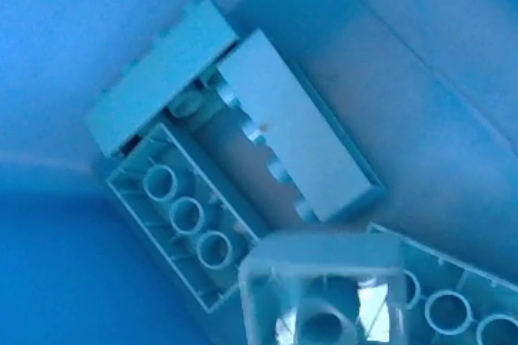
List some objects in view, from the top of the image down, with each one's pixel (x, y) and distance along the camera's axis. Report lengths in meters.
1. blue toy brick: [173, 76]; 0.189 m
2. blue toy brick: [312, 152]; 0.172 m
3. blue toy brick: [175, 193]; 0.199 m

